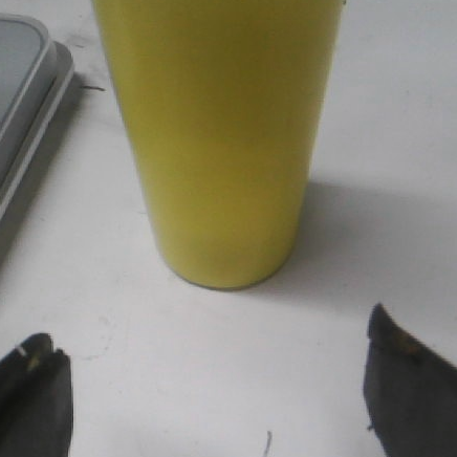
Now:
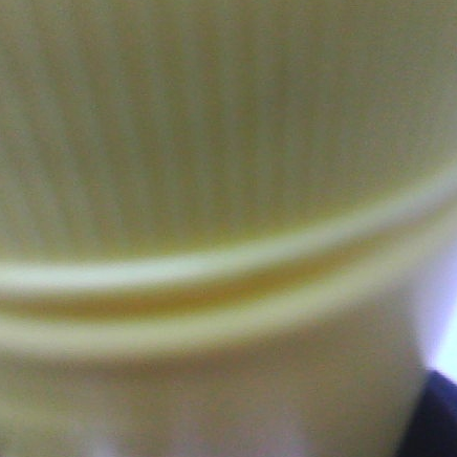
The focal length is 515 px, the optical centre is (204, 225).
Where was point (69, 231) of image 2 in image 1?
out of view
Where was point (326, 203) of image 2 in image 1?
out of view
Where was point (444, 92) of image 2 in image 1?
out of view
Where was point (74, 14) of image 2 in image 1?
out of view
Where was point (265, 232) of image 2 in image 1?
out of view
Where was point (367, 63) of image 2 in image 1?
out of view
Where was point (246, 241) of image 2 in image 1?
out of view
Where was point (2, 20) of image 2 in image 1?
out of view
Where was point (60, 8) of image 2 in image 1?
out of view
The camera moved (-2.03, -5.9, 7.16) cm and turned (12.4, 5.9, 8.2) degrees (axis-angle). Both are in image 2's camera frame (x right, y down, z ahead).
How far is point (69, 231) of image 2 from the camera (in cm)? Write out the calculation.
Match in image 1: out of view, so can't triangulate
Depth ≈ 15.1 cm
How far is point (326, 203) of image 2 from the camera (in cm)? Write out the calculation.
Match in image 1: out of view, so can't triangulate
Depth ≈ 15.7 cm
